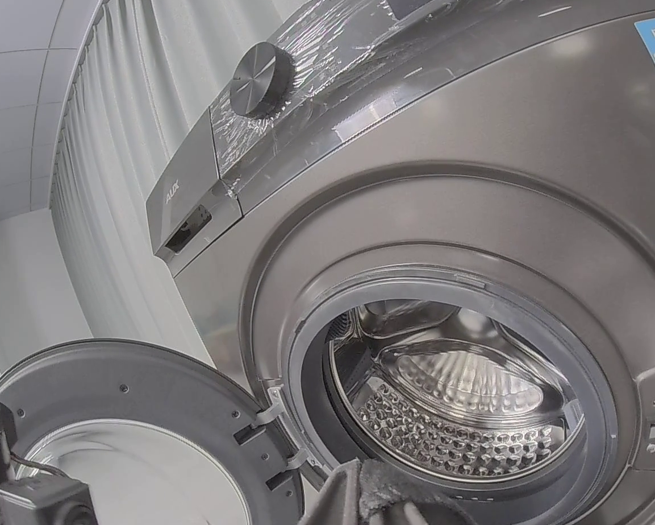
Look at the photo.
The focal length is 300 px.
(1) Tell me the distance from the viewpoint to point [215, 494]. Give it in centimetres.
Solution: about 27.6 cm
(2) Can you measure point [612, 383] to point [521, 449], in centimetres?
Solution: about 37.1 cm
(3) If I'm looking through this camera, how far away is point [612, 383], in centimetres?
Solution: about 13.0 cm
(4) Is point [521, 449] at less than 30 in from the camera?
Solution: yes
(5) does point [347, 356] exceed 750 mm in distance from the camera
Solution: no
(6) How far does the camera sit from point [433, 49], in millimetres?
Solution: about 146 mm
